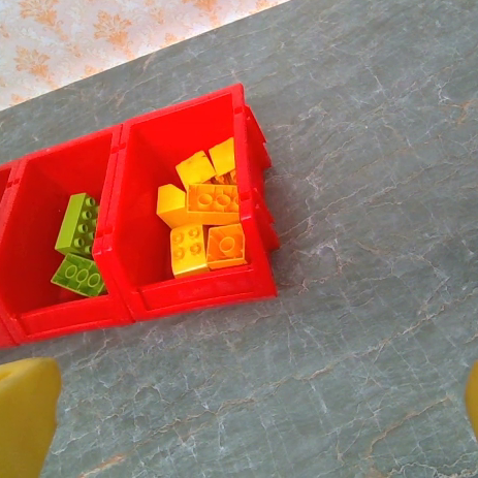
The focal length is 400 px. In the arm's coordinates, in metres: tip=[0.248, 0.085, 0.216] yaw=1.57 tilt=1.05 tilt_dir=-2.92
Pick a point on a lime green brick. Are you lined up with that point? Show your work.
Lime green brick: pixel (78, 276)
Going straight down, the gripper lands at: (378, 438)
Gap right in the picture: about -0.249 m
Gap up in the picture: about 0.138 m
Picture right, in the arm's axes = (cos(yaw), sin(yaw)) = (cos(1.57), sin(1.57)) = (0.001, 1.000)
Picture up, in the arm's axes = (-sin(yaw), cos(yaw)) = (-1.000, 0.001)
Move = gap right * picture right + gap up * picture up = -0.249 * (0.001, 1.000) + 0.138 * (-1.000, 0.001) = (-0.138, -0.249) m
Target = tip + move = (0.248, 0.085) + (-0.138, -0.249) = (0.110, -0.164) m
Distance to move = sqrt((-0.138)^2 + (-0.249)^2) = 0.285 m
Lined up (within 0.02 m)? 0.285 >= 0.02, so no
